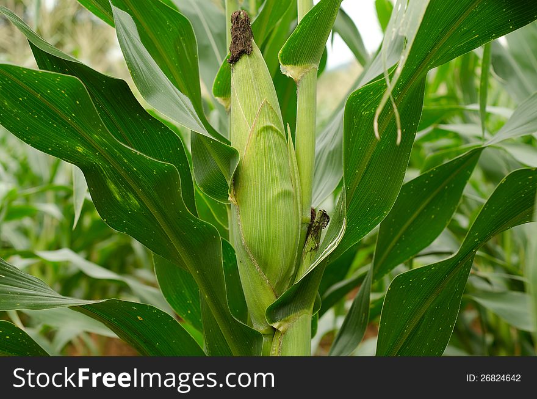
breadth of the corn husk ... 5.5 cm.
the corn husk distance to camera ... 59.0 cm.
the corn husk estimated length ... 24.0 cm.
